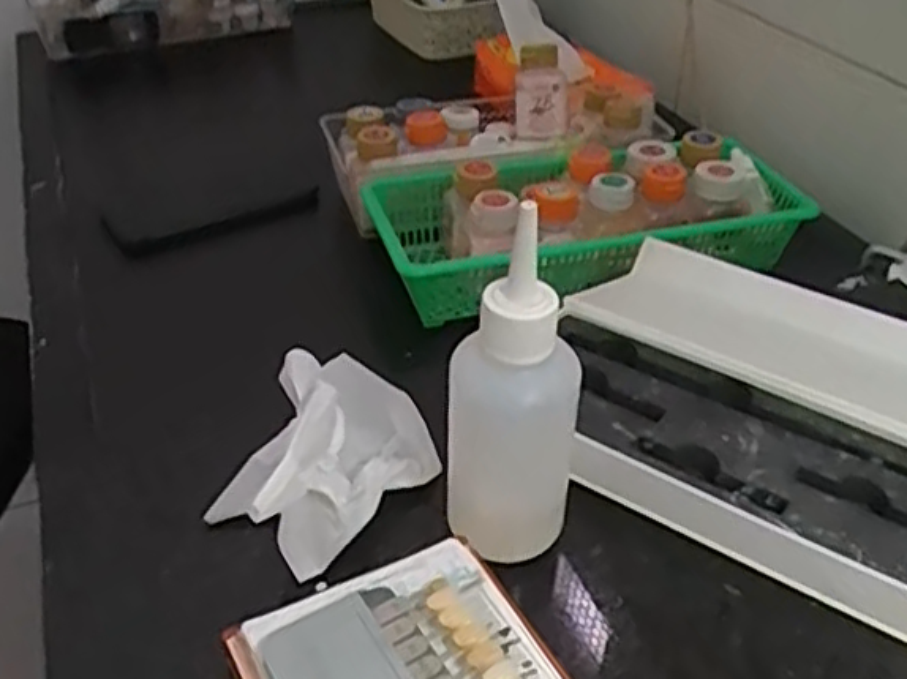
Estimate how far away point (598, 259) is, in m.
0.612
